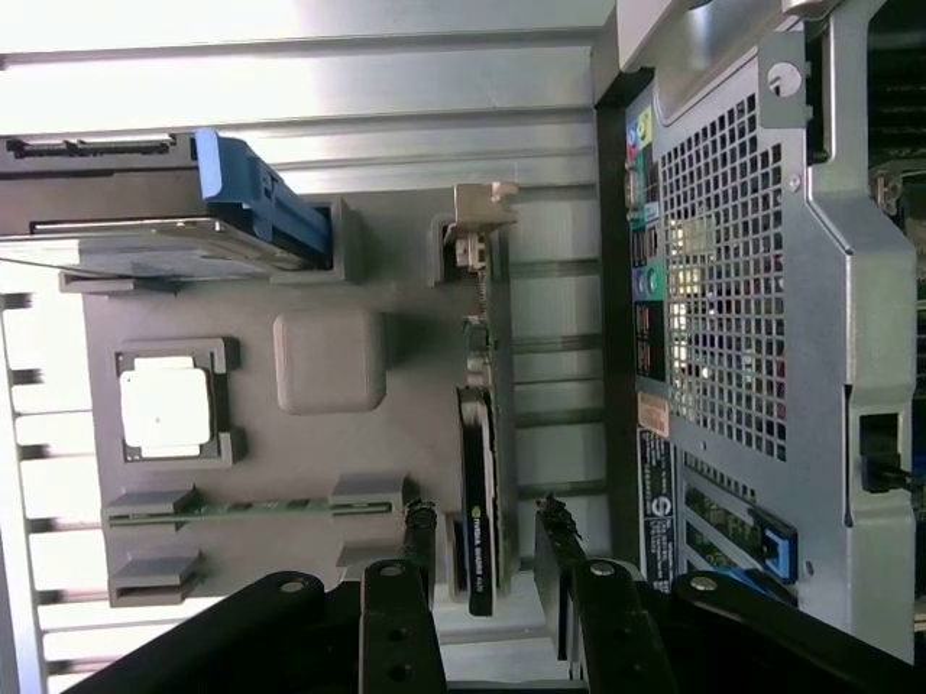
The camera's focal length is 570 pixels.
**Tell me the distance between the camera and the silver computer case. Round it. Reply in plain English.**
The silver computer case has a depth from the camera of 16 cm.

